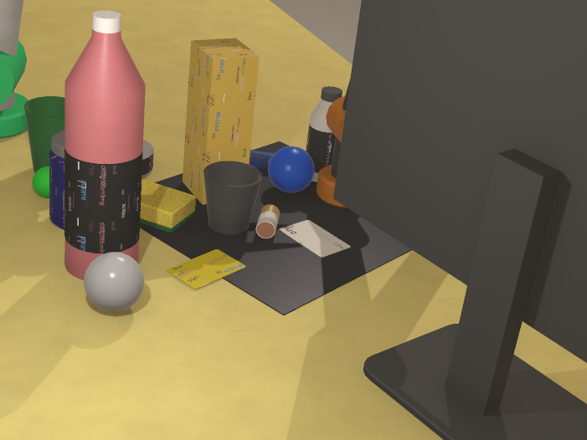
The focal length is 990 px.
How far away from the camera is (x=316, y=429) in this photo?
971 mm

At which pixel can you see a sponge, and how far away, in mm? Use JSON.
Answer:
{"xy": [165, 207], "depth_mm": 1280}

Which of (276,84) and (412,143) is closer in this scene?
(412,143)

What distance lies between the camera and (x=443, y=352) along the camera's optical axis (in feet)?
3.592

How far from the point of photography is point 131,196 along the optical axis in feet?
3.703

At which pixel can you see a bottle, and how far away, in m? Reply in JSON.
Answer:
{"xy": [102, 149], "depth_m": 1.081}

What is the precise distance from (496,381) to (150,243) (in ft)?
1.595

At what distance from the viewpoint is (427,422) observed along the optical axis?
3.247ft

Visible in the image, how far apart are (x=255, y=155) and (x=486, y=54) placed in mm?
590

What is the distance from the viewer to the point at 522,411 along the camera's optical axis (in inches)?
40.00

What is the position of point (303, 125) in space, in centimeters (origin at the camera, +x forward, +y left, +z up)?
(165.8, -1.7, 16.0)

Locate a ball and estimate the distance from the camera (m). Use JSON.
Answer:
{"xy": [290, 169], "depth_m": 1.381}

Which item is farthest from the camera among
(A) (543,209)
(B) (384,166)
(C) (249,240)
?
(C) (249,240)

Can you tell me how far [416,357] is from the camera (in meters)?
1.081

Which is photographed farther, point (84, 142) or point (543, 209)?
point (84, 142)

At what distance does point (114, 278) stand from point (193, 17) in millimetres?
1167

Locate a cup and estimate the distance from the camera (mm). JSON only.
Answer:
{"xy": [231, 200], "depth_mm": 1262}

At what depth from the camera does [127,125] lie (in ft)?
3.544

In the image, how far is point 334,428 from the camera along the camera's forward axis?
97.6cm

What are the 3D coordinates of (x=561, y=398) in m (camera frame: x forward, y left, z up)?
(1.044, -0.282, -0.188)

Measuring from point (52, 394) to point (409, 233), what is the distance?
1.339 ft
